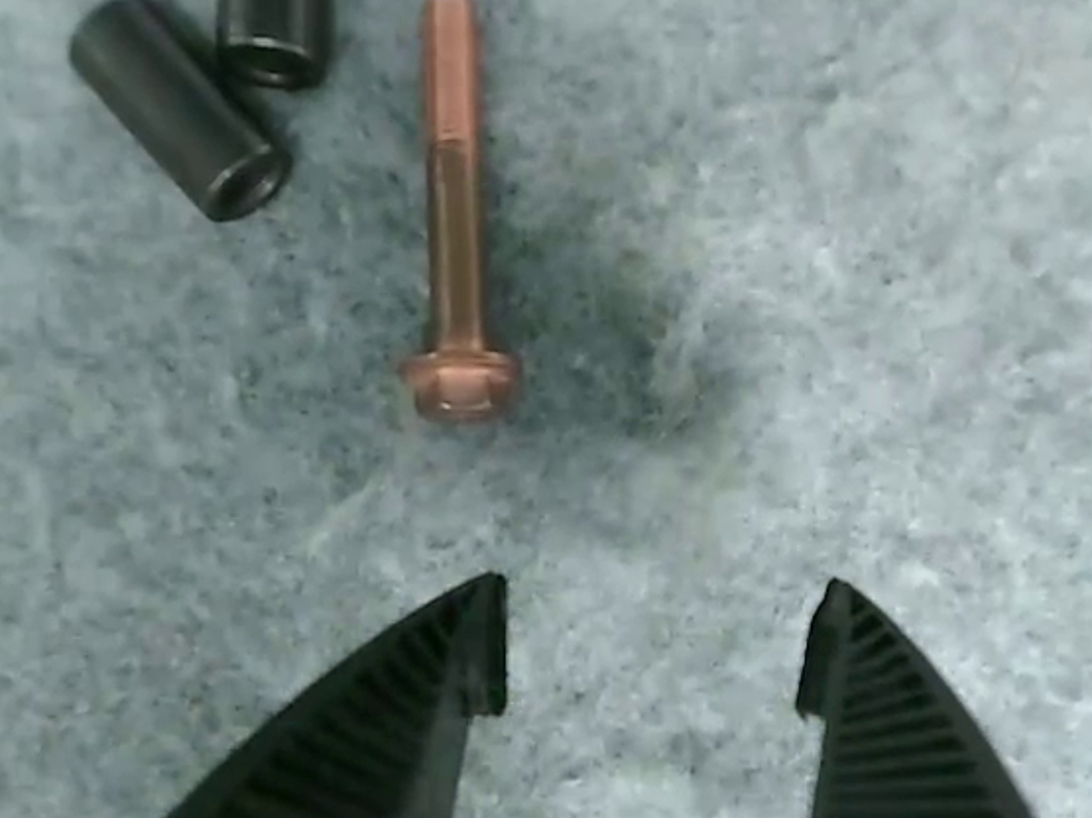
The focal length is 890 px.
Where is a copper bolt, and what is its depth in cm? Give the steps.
Location: (449, 177)
Edge pixels: (457, 421), (478, 44)
Span in the image = sqrt((478 - 457)^2 + (421 - 44)^2) = 378 px
True span ≈ 6.6 cm
Distance from the camera = focal length * true span / span in the image = 890 * 6.6 / 378 = 15.5 cm
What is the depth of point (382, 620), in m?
0.153
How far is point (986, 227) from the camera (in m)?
0.165
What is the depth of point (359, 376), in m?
0.154
